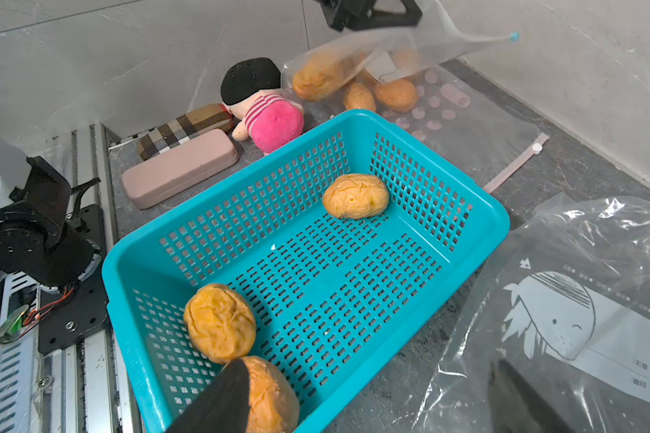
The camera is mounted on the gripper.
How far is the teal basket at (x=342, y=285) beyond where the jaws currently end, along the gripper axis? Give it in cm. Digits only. 25.8
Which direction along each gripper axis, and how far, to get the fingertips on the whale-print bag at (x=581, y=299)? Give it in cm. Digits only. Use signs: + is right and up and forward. (+20.9, -16.2, +19.3)
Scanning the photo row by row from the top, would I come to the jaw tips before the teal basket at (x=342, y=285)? no
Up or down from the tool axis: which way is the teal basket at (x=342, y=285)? down
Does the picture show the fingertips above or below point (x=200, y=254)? below
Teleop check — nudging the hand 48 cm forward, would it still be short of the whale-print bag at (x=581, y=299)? no
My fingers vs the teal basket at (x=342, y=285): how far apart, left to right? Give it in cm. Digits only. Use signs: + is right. -4.1
